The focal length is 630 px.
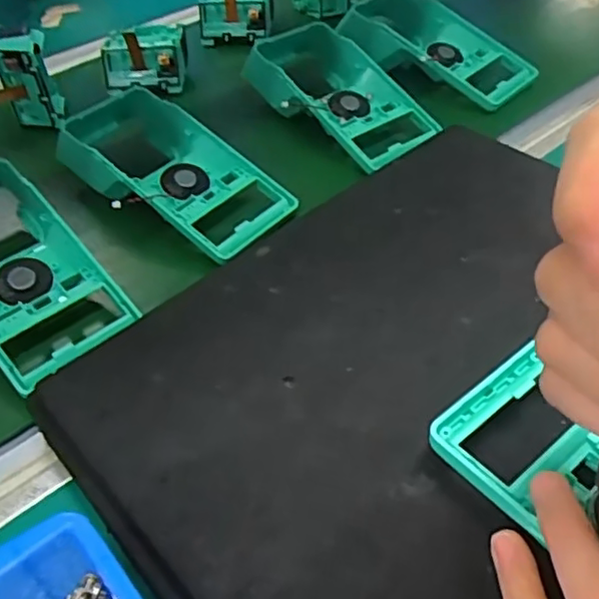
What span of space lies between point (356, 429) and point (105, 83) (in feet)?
1.524

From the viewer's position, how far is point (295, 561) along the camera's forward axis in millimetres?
245

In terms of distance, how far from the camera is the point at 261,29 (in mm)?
665

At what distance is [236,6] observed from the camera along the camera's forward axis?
2.151 ft

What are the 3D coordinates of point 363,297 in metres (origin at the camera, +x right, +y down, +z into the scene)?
(0.035, -0.001, 0.350)

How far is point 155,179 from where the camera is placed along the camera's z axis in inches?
17.96

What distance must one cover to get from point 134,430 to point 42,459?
0.061 meters

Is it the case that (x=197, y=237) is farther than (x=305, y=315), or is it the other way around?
(x=197, y=237)

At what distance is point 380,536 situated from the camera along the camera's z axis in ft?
0.823

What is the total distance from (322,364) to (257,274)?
7.3 centimetres

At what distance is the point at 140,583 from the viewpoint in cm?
26.0

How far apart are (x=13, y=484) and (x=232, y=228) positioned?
20.7 cm

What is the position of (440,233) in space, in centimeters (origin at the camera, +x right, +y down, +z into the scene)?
(8.6, -4.0, 38.5)

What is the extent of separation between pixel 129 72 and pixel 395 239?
352 mm

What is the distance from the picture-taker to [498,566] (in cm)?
23.4

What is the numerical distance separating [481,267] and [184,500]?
0.672 ft

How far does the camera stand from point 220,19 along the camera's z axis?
2.179ft

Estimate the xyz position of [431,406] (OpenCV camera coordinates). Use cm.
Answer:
(6.1, 4.9, 29.1)

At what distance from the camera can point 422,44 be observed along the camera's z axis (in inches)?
24.42

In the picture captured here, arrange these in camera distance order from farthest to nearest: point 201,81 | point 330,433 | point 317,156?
point 201,81, point 317,156, point 330,433

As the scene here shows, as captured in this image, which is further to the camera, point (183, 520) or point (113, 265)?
point (113, 265)

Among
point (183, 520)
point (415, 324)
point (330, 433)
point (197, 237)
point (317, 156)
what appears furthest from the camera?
point (317, 156)

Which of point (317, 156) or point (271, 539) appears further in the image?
point (317, 156)
